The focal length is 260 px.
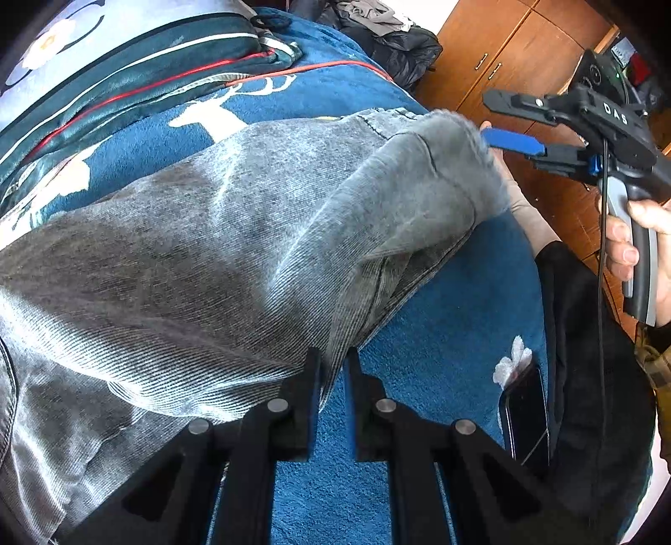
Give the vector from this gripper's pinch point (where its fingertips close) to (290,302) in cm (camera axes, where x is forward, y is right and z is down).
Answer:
(-0.5, -2.0, -2.8)

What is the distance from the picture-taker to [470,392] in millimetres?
156

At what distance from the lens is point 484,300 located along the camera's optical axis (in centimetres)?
19.2

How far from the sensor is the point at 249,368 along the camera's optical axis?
106 mm

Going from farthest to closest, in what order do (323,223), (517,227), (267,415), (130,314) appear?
1. (517,227)
2. (323,223)
3. (130,314)
4. (267,415)

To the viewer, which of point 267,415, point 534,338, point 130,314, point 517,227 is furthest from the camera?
point 517,227

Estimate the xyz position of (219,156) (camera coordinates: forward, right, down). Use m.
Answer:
(0.144, -0.074, -0.088)

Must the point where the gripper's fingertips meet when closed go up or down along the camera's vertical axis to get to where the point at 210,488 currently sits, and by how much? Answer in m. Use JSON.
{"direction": "down", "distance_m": 0.017}

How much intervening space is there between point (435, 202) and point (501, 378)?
0.497 ft

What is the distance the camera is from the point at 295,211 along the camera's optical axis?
5.74 inches

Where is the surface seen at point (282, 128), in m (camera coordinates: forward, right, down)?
(0.164, -0.036, -0.119)

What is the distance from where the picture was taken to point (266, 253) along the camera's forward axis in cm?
13.5

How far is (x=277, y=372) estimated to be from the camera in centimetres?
11.0

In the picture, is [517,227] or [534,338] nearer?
[534,338]

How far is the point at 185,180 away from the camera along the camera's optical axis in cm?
13.3

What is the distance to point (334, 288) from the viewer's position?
12.9cm

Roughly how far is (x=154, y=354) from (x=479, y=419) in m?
0.210

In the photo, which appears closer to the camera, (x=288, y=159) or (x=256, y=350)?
(x=256, y=350)

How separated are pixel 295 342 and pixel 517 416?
0.686ft

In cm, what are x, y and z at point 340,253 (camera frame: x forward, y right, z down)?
(13.4, 0.5, -1.8)

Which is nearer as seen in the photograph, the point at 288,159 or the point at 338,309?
the point at 338,309

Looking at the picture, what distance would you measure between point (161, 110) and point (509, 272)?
1.243 ft

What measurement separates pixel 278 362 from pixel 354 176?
0.117 m

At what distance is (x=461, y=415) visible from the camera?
14.9cm

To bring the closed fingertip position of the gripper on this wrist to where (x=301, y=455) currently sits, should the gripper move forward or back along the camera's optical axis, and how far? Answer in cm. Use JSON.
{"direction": "back", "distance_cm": 7.0}

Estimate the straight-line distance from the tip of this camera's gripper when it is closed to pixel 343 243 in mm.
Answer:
59

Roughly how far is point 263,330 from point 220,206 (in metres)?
0.076
